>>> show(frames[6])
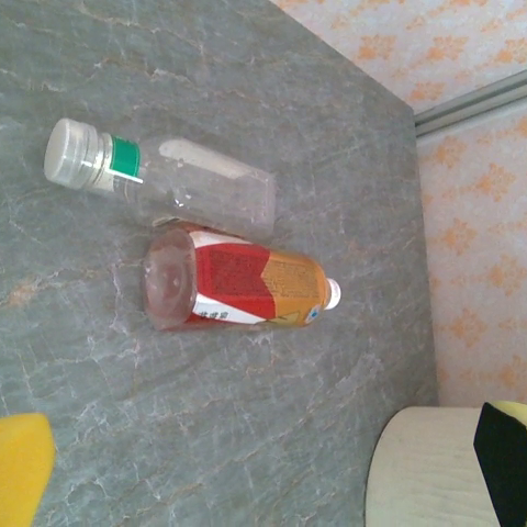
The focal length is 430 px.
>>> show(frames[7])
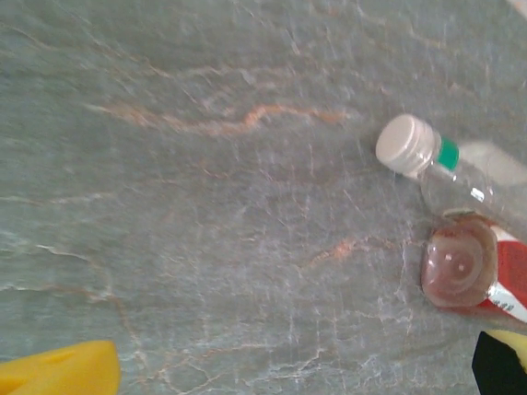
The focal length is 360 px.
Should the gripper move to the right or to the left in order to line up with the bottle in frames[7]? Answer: right
